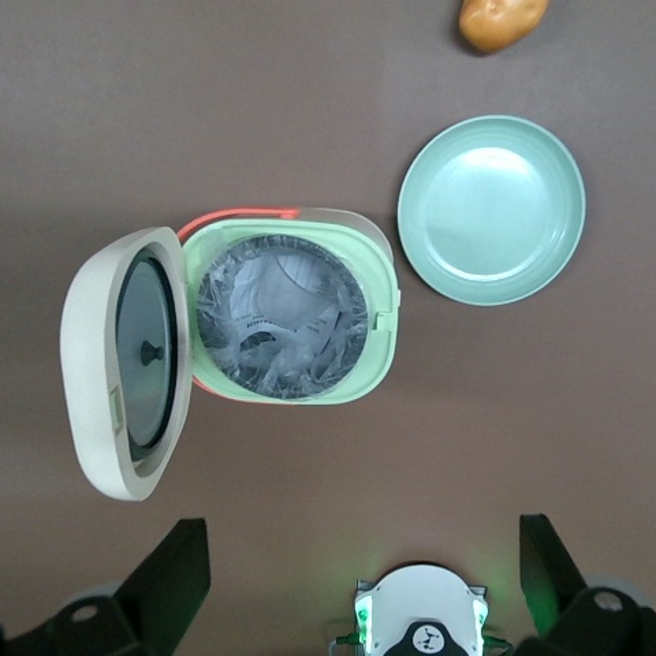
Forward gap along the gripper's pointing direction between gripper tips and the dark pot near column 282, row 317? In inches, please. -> 11.7
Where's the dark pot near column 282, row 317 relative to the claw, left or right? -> left
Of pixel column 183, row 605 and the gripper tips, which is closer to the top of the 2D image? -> the gripper tips
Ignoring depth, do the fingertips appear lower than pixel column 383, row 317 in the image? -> yes
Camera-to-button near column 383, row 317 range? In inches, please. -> 17.6
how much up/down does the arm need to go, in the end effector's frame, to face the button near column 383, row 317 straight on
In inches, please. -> up 1.0
